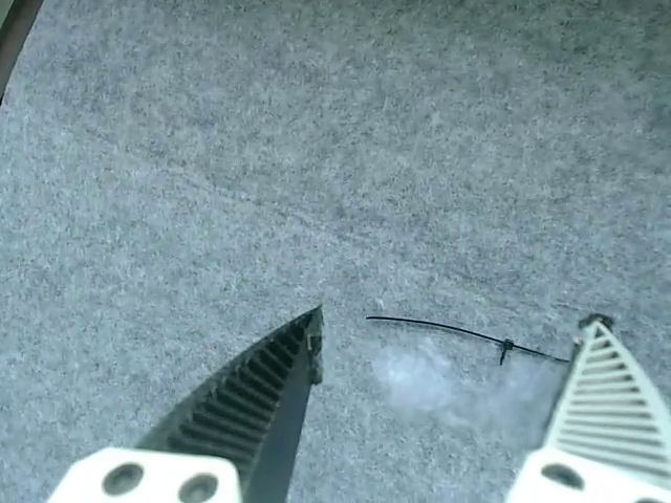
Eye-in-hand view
<question>Who's closer to the camera, point (295, 74) or point (561, 264)?</question>
<answer>Looks like point (561, 264).</answer>
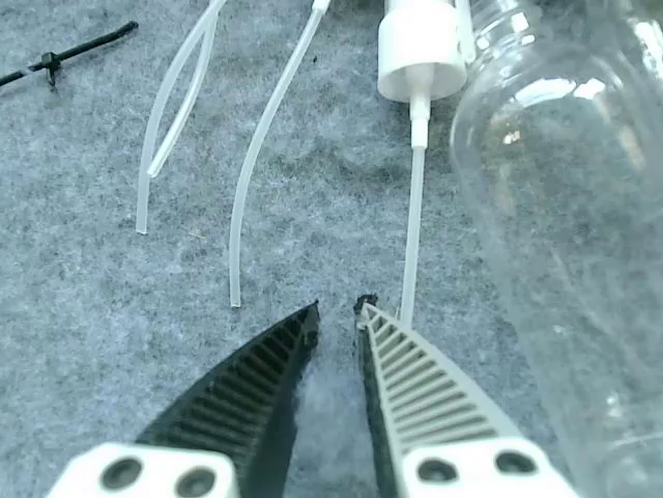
<question>Who's closer to the camera, point (585, 118) or point (335, 230)?</question>
<answer>Looks like point (585, 118).</answer>
